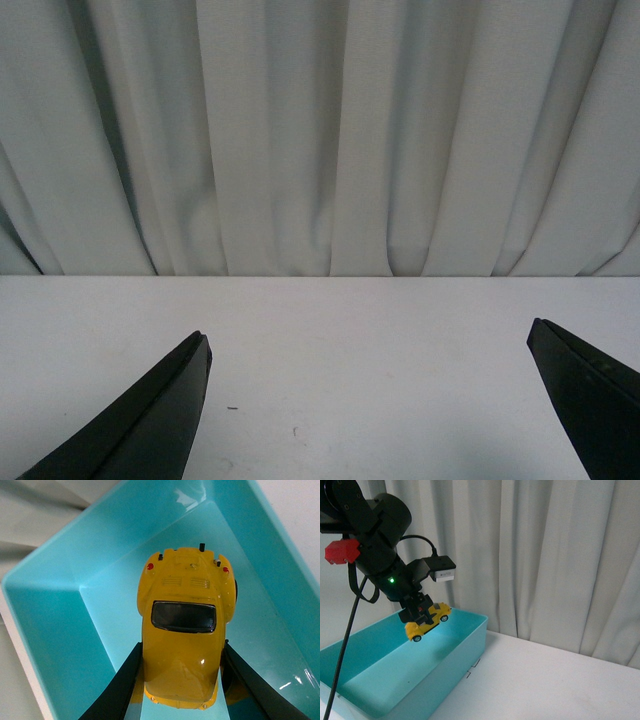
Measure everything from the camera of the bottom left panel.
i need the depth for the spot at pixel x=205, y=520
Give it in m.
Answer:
0.238 m
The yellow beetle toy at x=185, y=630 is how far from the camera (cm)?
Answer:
8.1 cm
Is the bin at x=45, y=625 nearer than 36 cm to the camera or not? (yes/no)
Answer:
yes
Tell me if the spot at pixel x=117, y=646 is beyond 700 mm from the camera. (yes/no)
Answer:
no
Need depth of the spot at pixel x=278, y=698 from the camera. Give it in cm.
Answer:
6.5 cm
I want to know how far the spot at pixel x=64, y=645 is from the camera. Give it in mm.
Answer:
225 mm
